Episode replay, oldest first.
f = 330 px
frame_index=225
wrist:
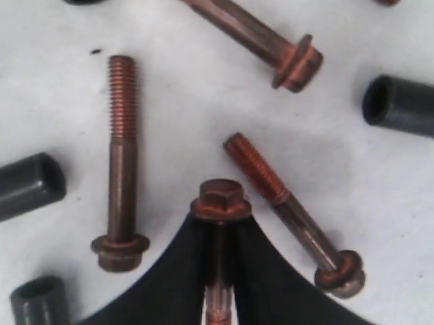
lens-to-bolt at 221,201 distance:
10.0 centimetres
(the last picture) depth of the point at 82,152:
12.9 centimetres
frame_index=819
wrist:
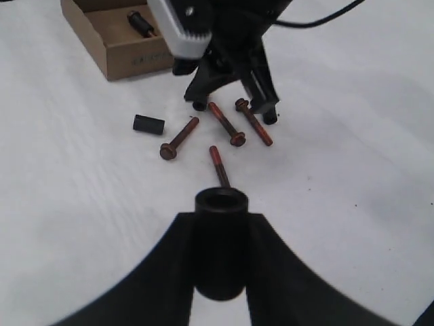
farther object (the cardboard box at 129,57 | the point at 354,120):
the point at 354,120
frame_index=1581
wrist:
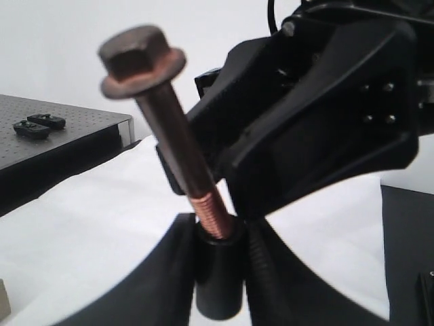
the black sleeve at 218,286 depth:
10.7 centimetres
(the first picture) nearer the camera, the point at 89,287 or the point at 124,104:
the point at 124,104
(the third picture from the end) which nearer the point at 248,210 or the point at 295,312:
the point at 295,312
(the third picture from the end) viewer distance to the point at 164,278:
7.6 centimetres
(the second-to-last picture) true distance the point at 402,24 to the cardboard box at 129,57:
59.5 centimetres
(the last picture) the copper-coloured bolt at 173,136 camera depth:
7.8 centimetres
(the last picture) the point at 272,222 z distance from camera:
56.0 centimetres
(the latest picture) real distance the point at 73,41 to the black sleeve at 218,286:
91.6 centimetres
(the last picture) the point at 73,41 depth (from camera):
87.8 centimetres
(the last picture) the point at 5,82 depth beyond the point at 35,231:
48.6 centimetres
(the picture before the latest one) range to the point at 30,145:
34.9 centimetres
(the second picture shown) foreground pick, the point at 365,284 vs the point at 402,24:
the point at 365,284
